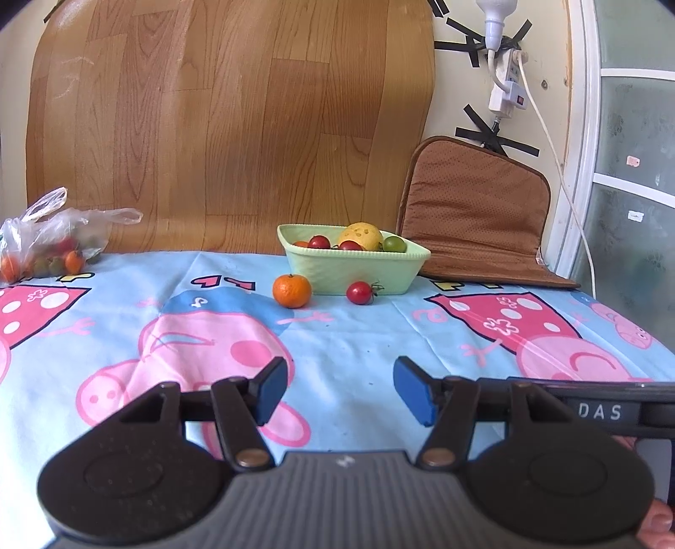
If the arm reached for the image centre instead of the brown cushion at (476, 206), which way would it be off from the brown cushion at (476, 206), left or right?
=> left
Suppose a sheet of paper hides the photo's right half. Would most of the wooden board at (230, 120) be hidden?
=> no
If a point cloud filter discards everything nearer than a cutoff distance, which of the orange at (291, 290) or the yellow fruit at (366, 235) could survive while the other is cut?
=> the yellow fruit
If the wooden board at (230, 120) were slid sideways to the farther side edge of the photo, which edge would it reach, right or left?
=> right
